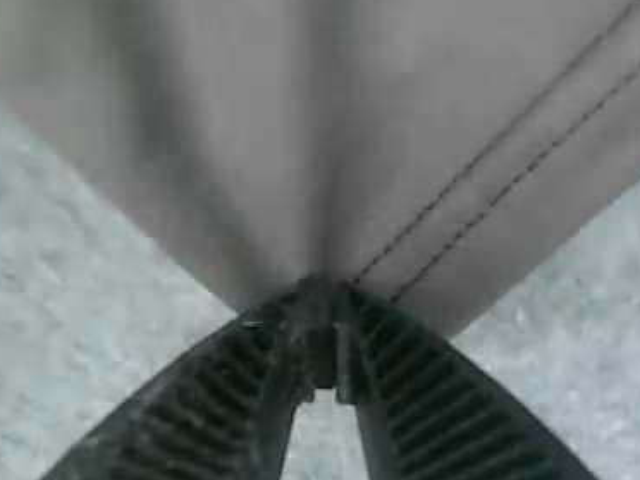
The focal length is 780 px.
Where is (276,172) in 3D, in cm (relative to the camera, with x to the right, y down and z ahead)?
(-0.8, -1.2, 14.4)

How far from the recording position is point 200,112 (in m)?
0.140

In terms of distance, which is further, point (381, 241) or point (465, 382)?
point (381, 241)

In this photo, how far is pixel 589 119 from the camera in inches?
5.07

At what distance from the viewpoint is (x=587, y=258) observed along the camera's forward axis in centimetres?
15.0

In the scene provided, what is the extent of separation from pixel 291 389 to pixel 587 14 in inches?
2.93

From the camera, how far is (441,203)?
0.465 feet

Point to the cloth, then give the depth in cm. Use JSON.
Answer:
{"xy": [355, 38], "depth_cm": 12.8}

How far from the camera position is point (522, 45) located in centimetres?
12.4

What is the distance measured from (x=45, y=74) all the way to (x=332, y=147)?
5.2 cm

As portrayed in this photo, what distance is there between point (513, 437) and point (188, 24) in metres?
0.084

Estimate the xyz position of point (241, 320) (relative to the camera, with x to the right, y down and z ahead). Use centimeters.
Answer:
(-1.2, 1.2, 12.1)

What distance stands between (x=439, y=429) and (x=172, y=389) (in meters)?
0.035

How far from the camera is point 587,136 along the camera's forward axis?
13.0cm

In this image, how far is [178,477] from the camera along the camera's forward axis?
0.091 metres

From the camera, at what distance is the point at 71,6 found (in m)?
0.132

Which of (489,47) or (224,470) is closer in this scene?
(224,470)
